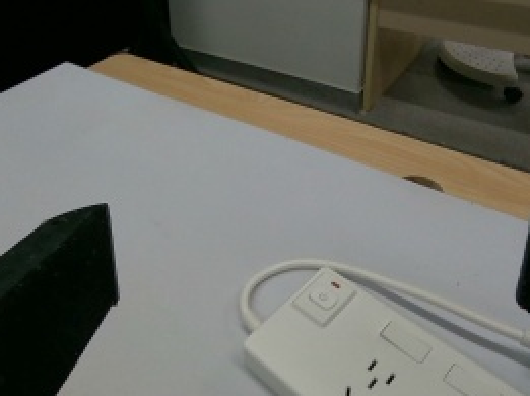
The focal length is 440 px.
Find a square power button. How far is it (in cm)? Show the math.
Location: (327, 291)
Opposite edges: (306, 316), (341, 278)
Size in pixels = √((341 - 306)² + (316 - 278)²) = 52 px
True size ≈ 3.7 cm
Depth = focal length × true size / size in pixels = 440 × 3.7 / 52 = 31.3 cm
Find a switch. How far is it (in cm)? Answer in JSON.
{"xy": [480, 392], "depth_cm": 24.7}
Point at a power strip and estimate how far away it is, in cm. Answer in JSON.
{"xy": [366, 376], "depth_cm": 26.0}
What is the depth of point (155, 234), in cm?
39.1
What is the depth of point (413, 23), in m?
1.422
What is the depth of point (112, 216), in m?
0.412
